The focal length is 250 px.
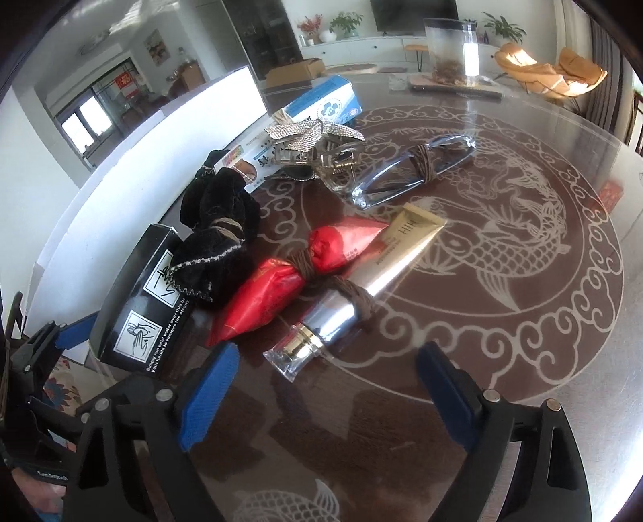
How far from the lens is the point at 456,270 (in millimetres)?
135

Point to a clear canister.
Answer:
(451,51)

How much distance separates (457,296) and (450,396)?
0.071 m

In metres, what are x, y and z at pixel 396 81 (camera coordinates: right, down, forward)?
(0.120, -0.334, 0.314)

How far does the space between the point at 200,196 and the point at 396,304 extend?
0.605 ft

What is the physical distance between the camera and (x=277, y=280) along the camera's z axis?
137 mm

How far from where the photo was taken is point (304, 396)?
0.400ft

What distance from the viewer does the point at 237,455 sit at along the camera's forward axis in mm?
110

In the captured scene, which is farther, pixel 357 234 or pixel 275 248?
pixel 275 248

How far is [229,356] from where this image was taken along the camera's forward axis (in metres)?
0.100

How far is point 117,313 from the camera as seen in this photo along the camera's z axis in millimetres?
112

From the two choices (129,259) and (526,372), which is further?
(129,259)

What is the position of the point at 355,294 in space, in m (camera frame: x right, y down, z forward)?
(0.014, 0.009, 0.121)

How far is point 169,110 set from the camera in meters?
0.377

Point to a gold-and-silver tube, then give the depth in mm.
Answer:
(361,288), 126 mm

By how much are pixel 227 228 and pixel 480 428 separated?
168 mm

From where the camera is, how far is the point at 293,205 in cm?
20.0

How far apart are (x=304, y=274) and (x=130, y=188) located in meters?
0.245

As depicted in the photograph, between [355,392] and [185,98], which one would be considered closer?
[355,392]

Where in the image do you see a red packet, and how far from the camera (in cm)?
(276, 288), 13.7 cm
